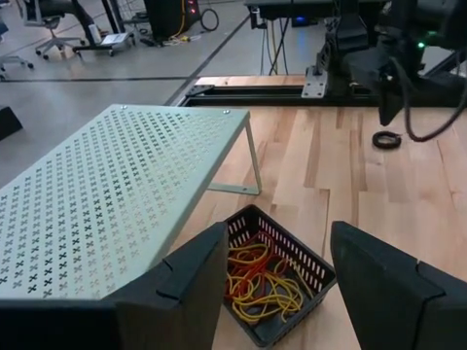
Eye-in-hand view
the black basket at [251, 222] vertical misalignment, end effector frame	Down 14.9 cm.
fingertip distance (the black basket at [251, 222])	32.6 cm.
